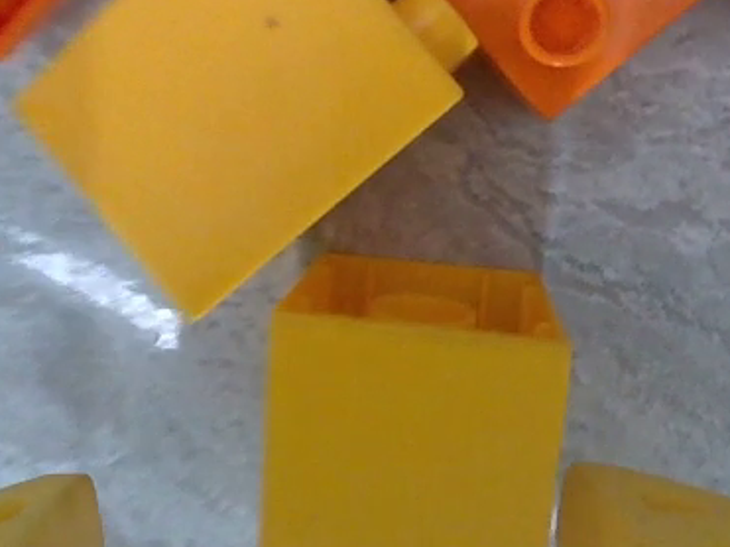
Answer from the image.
Which way, and how far, should the hand shift sideways to be centered on the small yellow-orange plastic brick at 408,471? (Unit: centimetres) Right by 0.8 cm
Does pointing the jaws straight at the small yellow-orange plastic brick at 408,471 require an upward or a downward shift in the gripper camera image? Up
What depth does the camera see the small yellow-orange plastic brick at 408,471 at? (Unit: centimetres) 8.2 cm
